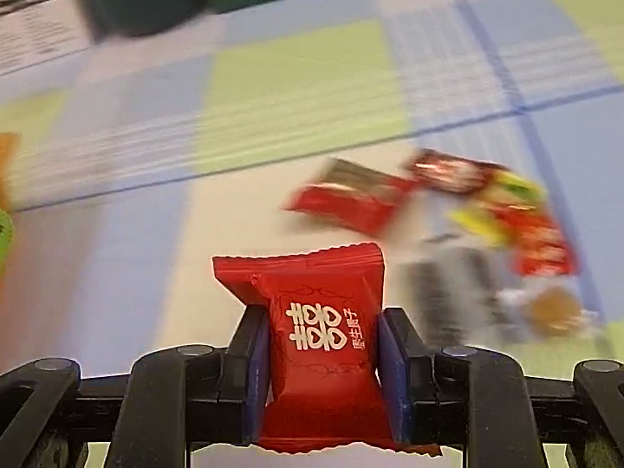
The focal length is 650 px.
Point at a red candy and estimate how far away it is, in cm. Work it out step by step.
Position in the image: (323, 297)
Endpoints: (297, 254), (316, 448)
Apparent size = √((316 − 297)² + (448 − 254)²) = 195 px
True size ≈ 4.4 cm
Depth = focal length × true size / apparent size = 650 × 4.4 / 195 = 14.7 cm
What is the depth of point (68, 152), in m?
0.505
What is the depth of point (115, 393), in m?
0.089
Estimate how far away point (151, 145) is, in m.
0.480
